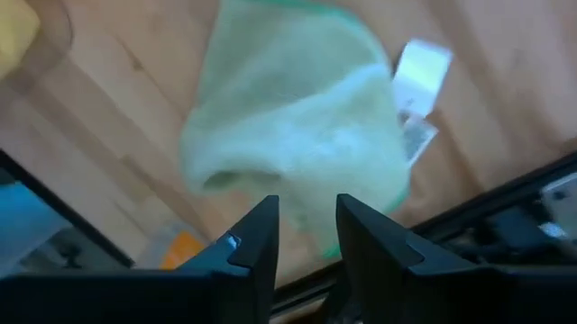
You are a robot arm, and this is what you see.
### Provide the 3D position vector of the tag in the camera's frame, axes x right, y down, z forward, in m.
(0.099, -0.065, 0.224)

